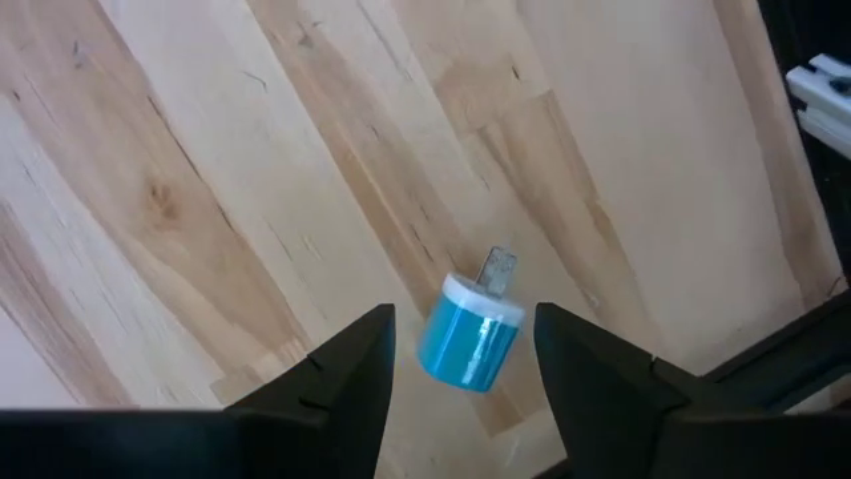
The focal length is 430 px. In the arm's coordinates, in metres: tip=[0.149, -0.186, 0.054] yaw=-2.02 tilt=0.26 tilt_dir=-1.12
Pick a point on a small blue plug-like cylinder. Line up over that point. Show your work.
Small blue plug-like cylinder: at (471, 342)
Spot straight below the gripper: (427, 267)
Error right in the image ≈ 0.010 m
Error up in the image ≈ -0.021 m
Image right, in the arm's axes = (cos(yaw), sin(yaw)) = (cos(-2.02), sin(-2.02)) = (-0.434, -0.901)
Image up, in the arm's axes = (-sin(yaw), cos(yaw)) = (0.901, -0.434)
Move = error right · image right + error up · image up = 0.010 · (-0.434, -0.901) + (-0.021) · (0.901, -0.434) = (-0.023, 0.000) m
New position = tip + move = (0.149, -0.186) + (-0.023, 0.000) = (0.126, -0.186) m
Length of the move = √((-0.023)² + 0.000²) = 0.023 m
Lined up before the move (within 0.02 m)? 0.023 ≥ 0.02, so no
